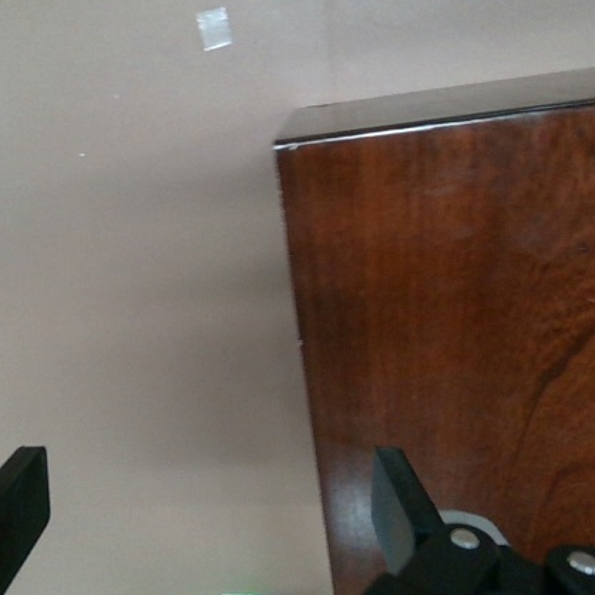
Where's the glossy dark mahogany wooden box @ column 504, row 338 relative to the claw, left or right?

right

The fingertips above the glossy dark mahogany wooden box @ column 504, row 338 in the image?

no

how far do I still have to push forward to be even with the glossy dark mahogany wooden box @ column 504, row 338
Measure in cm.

approximately 13.2 cm

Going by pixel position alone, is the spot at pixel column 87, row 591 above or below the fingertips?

below

